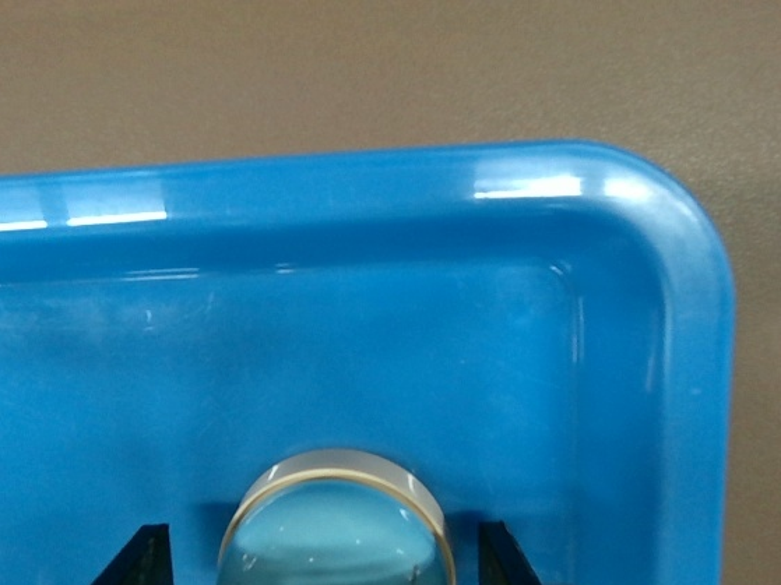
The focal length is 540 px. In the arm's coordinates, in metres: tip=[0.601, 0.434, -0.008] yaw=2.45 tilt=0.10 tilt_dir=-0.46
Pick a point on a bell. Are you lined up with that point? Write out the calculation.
Bell: at (336, 559)
Going straight down, the gripper lands at: (323, 533)
Gap right in the image: about 0.009 m
Gap up in the image: about 0.015 m (measured parallel to the ground, though from here the point appears below the landing spot)
Image right, in the arm's axes = (cos(yaw), sin(yaw)) = (cos(2.45), sin(2.45)) = (-0.770, 0.638)
Image up, in the arm's axes = (-sin(yaw), cos(yaw)) = (-0.638, -0.770)
Move = gap right * image right + gap up * image up = 0.009 * (-0.770, 0.638) + 0.015 * (-0.638, -0.770) = (-0.017, -0.006) m
Goal = tip + move = (0.601, 0.434) + (-0.017, -0.006) = (0.584, 0.428) m
Length of the move = sqrt((-0.017)^2 + (-0.006)^2) = 0.018 m
Lined up (within 0.02 m)? 0.018 < 0.02, so yes
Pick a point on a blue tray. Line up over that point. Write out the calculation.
Blue tray: at (329, 208)
Going straight down, the gripper lands at: (323, 533)
Gap right in the image: about 0.009 m
Gap up in the image: about 0.093 m
Image right, in the arm's axes = (cos(yaw), sin(yaw)) = (cos(2.45), sin(2.45)) = (-0.770, 0.638)
Image up, in the arm's axes = (-sin(yaw), cos(yaw)) = (-0.638, -0.770)
Move = gap right * image right + gap up * image up = 0.009 * (-0.770, 0.638) + 0.093 * (-0.638, -0.770) = (-0.066, -0.066) m
Goal = tip + move = (0.601, 0.434) + (-0.066, -0.066) = (0.535, 0.368) m
Length of the move = sqrt((-0.066)^2 + (-0.066)^2) = 0.093 m
Lined up before moving (within 0.02 m)? 0.093 >= 0.02, so no
